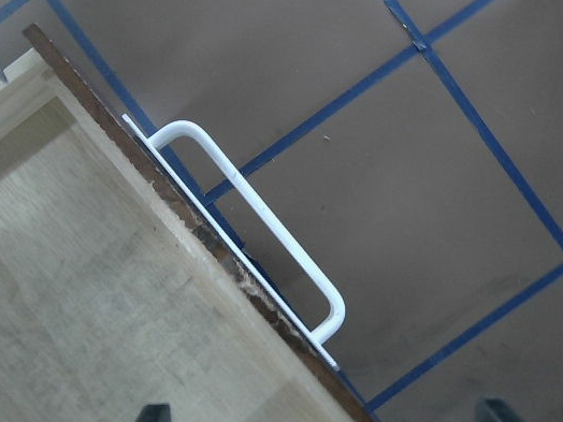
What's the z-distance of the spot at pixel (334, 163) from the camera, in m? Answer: approximately 0.448 m
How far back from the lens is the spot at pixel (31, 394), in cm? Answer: approximately 32.7 cm
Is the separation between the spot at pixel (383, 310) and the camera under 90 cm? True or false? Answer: true
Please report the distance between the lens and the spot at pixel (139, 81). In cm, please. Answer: approximately 44.8 cm
